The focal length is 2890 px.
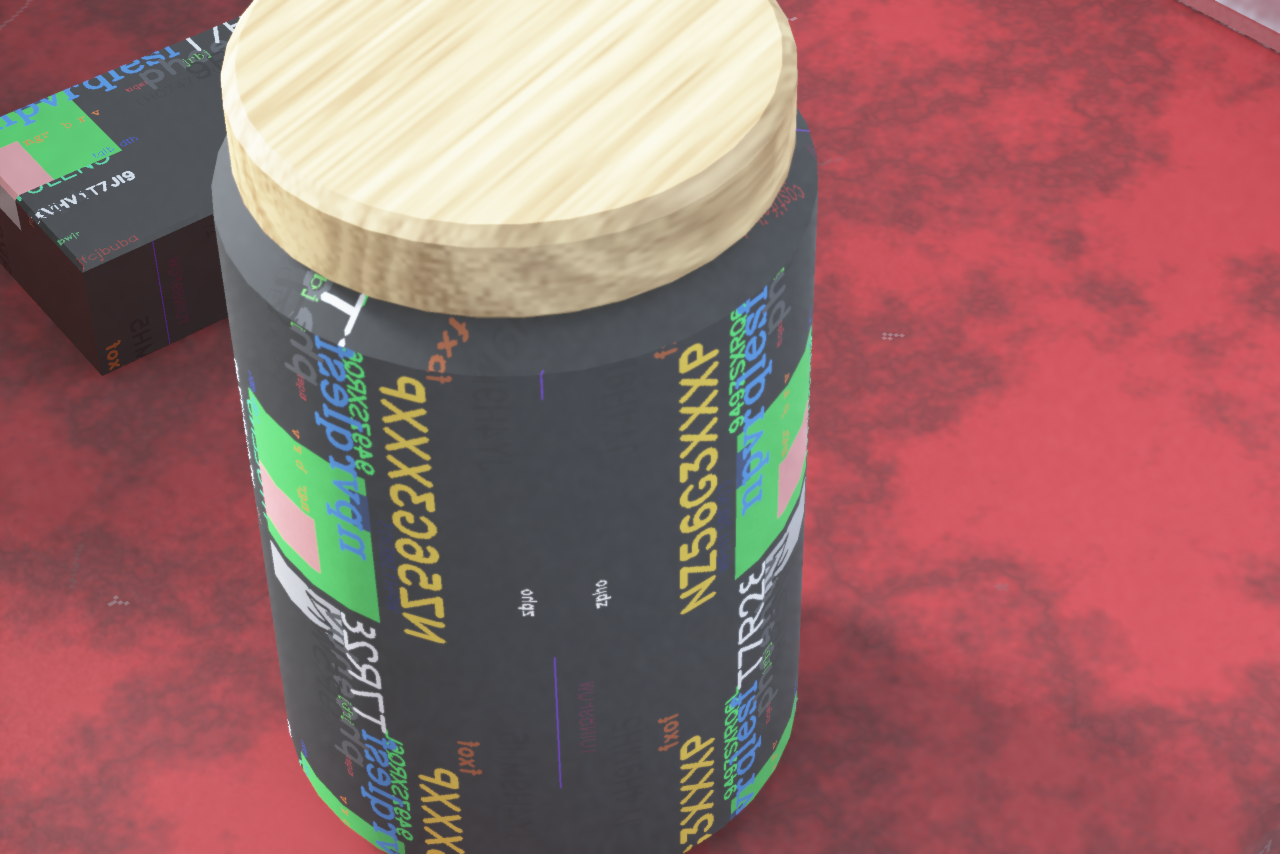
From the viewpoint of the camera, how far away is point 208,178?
1.698 feet

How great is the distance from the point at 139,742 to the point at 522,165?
147 mm

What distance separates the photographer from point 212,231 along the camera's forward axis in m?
0.514

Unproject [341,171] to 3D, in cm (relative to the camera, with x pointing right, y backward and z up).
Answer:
(-3.7, -35.4, 3.1)

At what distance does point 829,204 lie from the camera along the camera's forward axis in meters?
0.551

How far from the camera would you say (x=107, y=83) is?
53.8 centimetres

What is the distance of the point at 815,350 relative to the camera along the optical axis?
1.711 ft

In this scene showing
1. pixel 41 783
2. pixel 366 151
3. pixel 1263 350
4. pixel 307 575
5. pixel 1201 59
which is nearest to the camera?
pixel 366 151

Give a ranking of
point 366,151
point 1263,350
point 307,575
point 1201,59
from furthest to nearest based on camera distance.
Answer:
point 1201,59
point 1263,350
point 307,575
point 366,151

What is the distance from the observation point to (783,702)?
0.438m

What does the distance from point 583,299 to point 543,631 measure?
5.6 cm

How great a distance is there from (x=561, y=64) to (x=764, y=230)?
33 millimetres

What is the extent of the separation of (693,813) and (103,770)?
3.76 inches

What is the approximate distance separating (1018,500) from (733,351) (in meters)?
0.137

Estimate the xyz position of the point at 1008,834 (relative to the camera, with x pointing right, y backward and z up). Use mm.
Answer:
(56, -442, -62)

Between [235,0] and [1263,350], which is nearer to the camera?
[1263,350]

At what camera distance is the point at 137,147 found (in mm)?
524

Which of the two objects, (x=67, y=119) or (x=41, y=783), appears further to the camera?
(x=67, y=119)

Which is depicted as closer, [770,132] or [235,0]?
[770,132]

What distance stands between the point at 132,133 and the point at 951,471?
16.1 centimetres

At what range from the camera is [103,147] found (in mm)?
524

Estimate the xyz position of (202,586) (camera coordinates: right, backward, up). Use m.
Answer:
(-0.073, -0.481, -0.027)

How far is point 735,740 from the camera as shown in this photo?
0.425 meters
